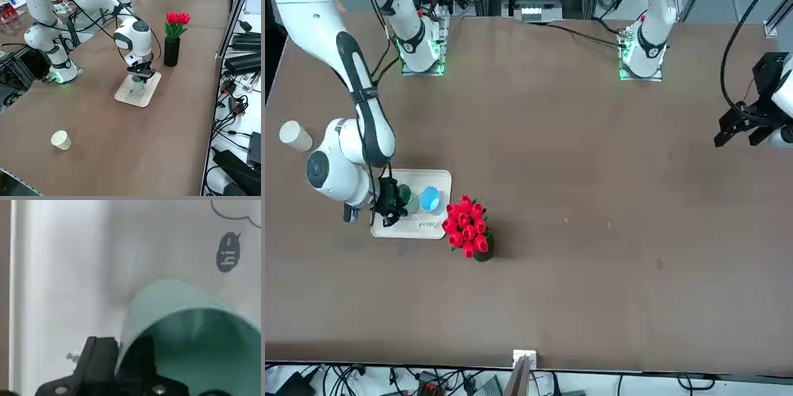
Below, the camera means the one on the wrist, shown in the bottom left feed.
width of the small dark bubble near (228, 252) in scene (cm)	1.5
distance from camera to the small dark bubble near (228, 252) (cm)	21.5
the small dark bubble near (228, 252) length estimate (cm)	2.7
